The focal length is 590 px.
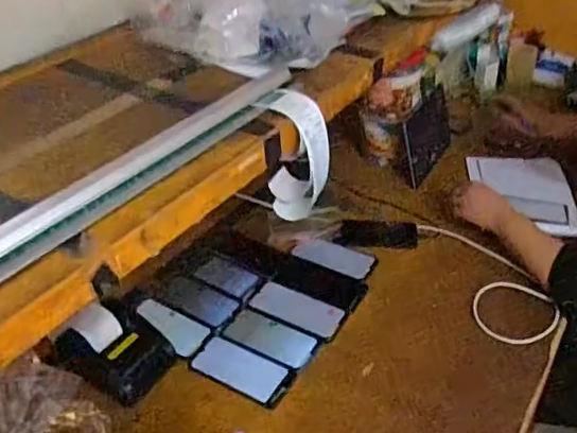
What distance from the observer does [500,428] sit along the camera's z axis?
844mm

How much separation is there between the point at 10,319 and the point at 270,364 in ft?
1.648

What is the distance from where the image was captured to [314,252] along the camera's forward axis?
1153 millimetres

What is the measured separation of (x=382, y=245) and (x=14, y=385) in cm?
67.7

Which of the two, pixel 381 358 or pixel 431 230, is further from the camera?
pixel 431 230

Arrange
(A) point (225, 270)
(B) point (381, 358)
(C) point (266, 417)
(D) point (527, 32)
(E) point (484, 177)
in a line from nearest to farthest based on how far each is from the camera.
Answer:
(C) point (266, 417), (B) point (381, 358), (A) point (225, 270), (E) point (484, 177), (D) point (527, 32)

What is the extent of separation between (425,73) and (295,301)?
2.830 feet

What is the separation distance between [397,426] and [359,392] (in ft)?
0.256

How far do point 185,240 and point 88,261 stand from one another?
1.931 feet

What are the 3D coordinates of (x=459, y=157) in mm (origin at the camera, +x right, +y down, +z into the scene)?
(426, -146, 1470)

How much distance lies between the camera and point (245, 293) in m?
1.081

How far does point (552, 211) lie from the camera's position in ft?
4.118

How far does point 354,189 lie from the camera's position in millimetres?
1287

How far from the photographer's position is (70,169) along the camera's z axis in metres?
0.698

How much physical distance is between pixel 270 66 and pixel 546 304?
0.601m

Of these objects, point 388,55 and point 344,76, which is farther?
point 388,55

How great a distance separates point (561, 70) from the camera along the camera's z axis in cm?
160.5

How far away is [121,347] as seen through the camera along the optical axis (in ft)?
3.025

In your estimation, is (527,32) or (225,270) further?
(527,32)

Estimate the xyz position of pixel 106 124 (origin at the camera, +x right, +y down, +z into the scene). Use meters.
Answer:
(-0.233, -0.118, 0.759)

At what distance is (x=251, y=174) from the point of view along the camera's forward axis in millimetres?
734

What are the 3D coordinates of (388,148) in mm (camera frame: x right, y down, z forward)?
(238, -162, 1405)

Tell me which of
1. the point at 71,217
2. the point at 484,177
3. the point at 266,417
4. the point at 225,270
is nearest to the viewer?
the point at 71,217
